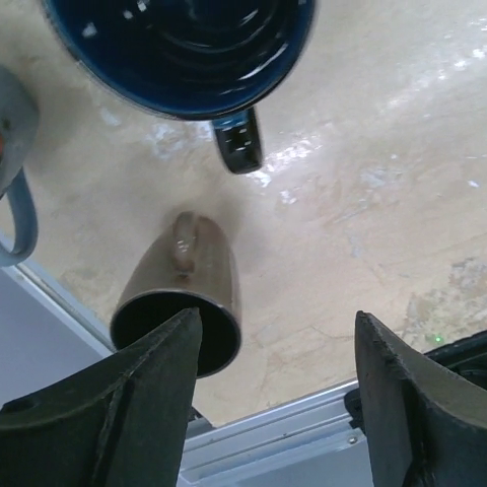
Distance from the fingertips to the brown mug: 8 centimetres.
